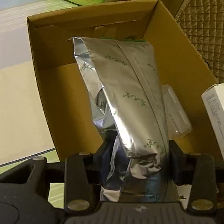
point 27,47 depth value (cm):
37
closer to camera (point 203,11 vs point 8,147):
point 8,147
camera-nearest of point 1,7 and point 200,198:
point 200,198
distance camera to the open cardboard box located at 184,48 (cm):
28
